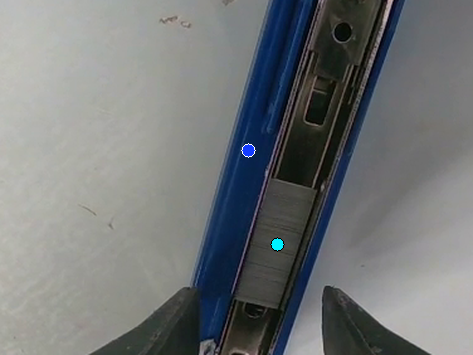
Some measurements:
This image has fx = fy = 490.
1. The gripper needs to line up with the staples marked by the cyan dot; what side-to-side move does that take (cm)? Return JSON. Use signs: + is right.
{"right_cm": 0.5}
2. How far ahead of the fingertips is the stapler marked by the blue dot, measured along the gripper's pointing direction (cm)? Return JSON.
{"value_cm": 1.4}
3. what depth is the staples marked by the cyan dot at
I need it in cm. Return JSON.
{"value_cm": 13.0}
